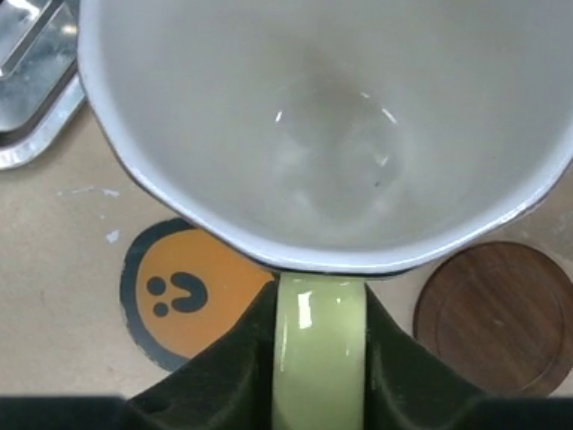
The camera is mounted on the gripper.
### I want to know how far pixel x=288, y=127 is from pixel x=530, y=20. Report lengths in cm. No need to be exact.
8 cm.

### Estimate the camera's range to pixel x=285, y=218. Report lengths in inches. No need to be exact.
7 in.

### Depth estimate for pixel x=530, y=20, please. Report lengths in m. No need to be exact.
0.10 m.

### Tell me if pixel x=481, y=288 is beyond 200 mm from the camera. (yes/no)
Yes.

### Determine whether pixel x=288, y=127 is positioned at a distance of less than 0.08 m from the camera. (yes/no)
No.

